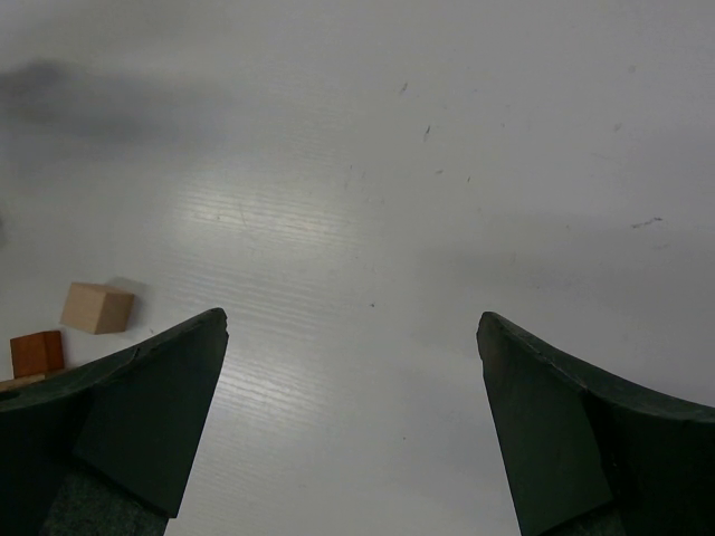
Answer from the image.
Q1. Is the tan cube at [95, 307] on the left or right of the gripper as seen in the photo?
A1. left

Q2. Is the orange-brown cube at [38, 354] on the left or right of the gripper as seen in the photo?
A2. left

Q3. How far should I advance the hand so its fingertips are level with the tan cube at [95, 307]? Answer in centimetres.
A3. 8 cm

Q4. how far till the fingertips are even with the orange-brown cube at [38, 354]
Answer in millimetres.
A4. 68 mm

